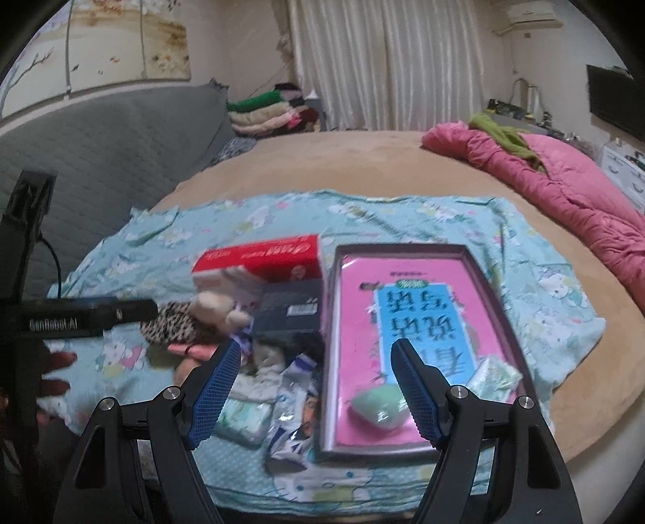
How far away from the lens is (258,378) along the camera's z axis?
248 mm

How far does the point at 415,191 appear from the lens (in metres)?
0.624

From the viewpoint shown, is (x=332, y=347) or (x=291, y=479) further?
(x=332, y=347)

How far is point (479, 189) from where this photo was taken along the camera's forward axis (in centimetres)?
62.4

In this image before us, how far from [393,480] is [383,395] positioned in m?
0.085

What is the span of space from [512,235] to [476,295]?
23.2 cm

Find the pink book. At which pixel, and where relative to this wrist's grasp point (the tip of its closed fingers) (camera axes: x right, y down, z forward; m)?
(419, 335), offset (0.122, 0.035, 0.149)

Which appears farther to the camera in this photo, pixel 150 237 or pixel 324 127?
pixel 324 127

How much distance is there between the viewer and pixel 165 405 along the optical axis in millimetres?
63

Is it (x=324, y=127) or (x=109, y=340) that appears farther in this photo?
(x=324, y=127)

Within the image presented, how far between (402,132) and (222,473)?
6.256 ft

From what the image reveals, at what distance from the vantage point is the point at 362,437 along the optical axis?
7.60 inches

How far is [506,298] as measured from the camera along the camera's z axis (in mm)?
273

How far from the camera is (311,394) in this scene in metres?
0.221

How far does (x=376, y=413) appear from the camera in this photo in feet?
0.592

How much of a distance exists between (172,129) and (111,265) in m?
0.892

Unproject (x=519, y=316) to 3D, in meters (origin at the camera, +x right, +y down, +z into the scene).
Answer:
(0.279, 0.056, 0.258)

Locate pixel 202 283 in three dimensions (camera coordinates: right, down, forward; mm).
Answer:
(-152, 9, 305)
